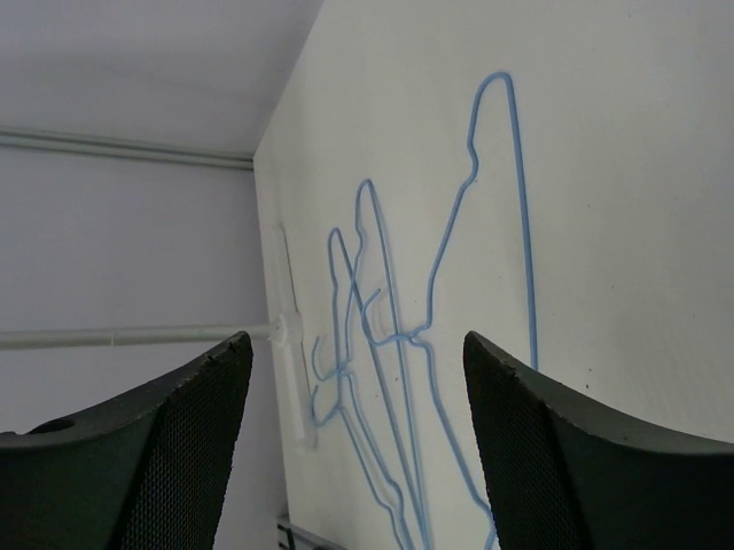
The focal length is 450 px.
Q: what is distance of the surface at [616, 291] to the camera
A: 24.8 cm.
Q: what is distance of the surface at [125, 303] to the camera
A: 81.0 cm.
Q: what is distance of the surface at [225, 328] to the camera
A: 64.7 cm.
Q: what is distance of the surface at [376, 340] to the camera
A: 48.7 cm.
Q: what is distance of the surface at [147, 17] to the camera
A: 63.2 cm.
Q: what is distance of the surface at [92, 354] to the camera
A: 76.8 cm.
